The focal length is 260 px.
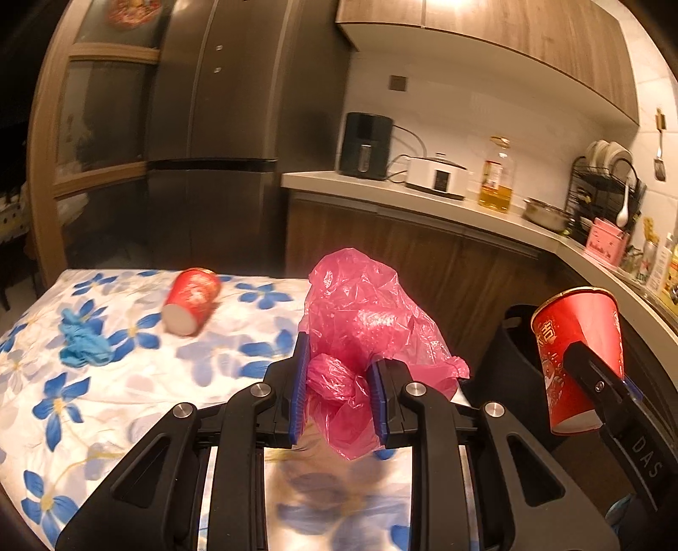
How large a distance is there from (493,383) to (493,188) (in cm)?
96.4

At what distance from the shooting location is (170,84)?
702mm

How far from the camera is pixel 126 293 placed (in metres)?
0.345

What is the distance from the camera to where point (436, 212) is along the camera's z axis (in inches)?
29.60

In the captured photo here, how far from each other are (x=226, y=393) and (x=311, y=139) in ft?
3.334

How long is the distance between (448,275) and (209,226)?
0.880 metres

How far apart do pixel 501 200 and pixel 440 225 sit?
45.5 centimetres

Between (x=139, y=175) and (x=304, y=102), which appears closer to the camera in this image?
(x=304, y=102)

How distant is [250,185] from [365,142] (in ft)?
1.761

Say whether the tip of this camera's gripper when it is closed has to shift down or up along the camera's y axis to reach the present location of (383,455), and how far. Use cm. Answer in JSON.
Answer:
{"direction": "down", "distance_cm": 12.9}

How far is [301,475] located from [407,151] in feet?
4.426

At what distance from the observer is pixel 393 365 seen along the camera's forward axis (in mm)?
89

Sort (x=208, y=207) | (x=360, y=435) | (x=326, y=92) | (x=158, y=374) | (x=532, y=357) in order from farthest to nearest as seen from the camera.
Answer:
(x=326, y=92)
(x=208, y=207)
(x=532, y=357)
(x=158, y=374)
(x=360, y=435)

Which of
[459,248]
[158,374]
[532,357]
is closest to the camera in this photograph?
[158,374]

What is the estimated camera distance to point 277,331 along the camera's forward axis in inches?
13.45

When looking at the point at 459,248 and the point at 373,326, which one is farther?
the point at 459,248

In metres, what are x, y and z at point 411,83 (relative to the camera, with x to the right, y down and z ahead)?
(0.384, -1.001, 1.039)

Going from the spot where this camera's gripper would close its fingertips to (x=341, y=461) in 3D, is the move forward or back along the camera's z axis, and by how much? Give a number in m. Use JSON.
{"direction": "forward", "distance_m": 0.059}

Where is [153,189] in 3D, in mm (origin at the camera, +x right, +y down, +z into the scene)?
(-837, -401, 932)

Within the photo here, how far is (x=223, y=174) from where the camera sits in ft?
2.597

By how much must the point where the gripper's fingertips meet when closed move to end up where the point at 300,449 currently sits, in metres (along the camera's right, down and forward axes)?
(-0.032, 0.117, 0.063)

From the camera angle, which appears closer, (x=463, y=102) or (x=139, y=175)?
(x=139, y=175)

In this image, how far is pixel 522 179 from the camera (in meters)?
1.045

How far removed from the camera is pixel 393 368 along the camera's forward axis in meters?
0.087

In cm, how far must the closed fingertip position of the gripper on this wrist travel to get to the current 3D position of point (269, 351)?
19.9

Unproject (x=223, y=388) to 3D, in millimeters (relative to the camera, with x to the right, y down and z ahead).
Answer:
(-118, 116, 239)

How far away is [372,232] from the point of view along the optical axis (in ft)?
2.822
